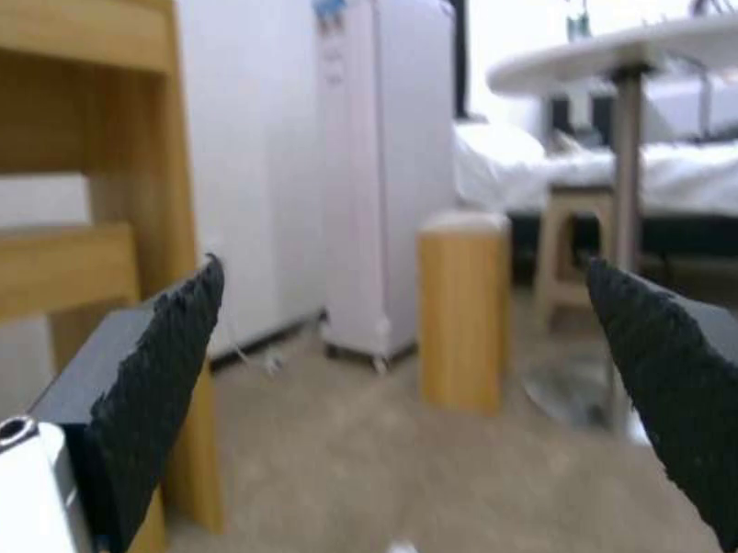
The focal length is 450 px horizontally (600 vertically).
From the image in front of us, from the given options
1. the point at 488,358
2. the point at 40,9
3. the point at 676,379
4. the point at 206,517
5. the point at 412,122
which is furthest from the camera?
the point at 412,122

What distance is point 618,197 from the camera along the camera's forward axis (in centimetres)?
116.5

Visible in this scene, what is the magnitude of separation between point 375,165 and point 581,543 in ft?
3.178

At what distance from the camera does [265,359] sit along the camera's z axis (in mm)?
1728

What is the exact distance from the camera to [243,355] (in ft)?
5.805

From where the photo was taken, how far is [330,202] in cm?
156.3

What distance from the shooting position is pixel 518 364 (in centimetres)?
151.2

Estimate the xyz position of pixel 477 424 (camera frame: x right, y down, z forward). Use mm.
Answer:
(292, 297, 1180)

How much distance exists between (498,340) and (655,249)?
144.1 centimetres

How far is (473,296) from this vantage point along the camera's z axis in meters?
1.215

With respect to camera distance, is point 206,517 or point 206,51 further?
point 206,51

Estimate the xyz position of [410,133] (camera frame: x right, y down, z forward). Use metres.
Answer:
(0.148, -0.377, 1.551)

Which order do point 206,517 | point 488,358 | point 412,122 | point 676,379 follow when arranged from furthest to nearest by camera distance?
point 412,122
point 488,358
point 206,517
point 676,379

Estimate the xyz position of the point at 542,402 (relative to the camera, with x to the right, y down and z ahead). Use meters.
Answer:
(0.495, 0.268, 1.246)

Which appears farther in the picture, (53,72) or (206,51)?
(206,51)

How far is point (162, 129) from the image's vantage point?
0.789 meters

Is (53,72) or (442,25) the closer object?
(53,72)

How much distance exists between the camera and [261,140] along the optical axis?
1.817 meters

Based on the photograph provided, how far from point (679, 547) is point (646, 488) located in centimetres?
15.2

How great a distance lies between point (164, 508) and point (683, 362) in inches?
42.08

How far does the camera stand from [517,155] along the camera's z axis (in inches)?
92.66

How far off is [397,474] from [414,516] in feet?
0.449

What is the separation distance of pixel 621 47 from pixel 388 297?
84.7 centimetres
